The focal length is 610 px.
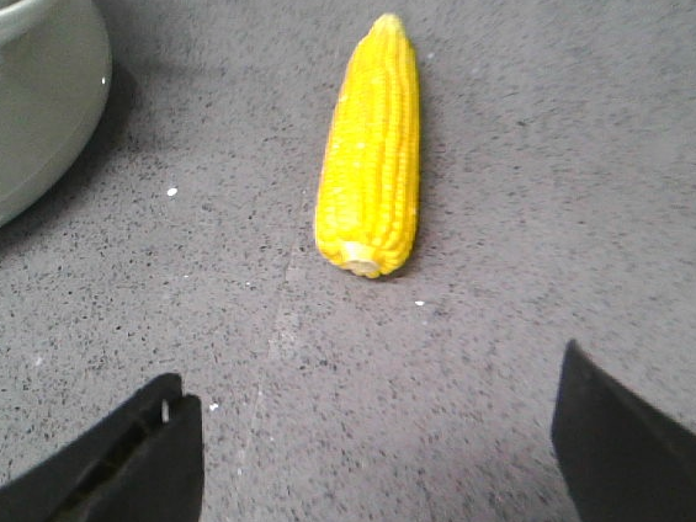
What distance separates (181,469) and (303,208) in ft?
0.828

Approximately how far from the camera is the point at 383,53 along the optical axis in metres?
0.351

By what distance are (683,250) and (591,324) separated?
67 mm

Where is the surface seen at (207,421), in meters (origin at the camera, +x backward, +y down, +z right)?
(-0.296, 0.077, -0.067)

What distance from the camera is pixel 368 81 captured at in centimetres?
33.6

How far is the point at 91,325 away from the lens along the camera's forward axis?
0.327 meters

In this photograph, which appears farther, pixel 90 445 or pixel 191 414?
pixel 191 414

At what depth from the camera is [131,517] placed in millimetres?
89

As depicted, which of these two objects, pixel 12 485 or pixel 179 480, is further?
pixel 179 480

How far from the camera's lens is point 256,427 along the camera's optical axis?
0.292 metres

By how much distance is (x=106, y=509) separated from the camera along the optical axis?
0.082 m

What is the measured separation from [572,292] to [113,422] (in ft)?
0.859

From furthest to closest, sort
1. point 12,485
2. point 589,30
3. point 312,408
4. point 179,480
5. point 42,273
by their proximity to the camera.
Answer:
point 589,30 → point 42,273 → point 312,408 → point 179,480 → point 12,485

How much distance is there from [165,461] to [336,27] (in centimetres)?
37.8

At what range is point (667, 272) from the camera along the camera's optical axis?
309 mm

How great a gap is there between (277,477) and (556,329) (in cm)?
15.1

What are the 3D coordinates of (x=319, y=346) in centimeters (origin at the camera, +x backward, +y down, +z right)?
(-30.8, 4.3, -1.4)

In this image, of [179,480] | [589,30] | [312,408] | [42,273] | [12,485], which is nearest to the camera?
[12,485]

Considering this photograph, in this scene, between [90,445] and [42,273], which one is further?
[42,273]

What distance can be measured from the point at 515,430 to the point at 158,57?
0.335 m

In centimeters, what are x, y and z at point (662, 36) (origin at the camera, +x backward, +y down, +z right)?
(-39.0, -14.6, 20.4)

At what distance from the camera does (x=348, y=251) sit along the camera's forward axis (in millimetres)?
293

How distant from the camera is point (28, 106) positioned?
31.2 centimetres
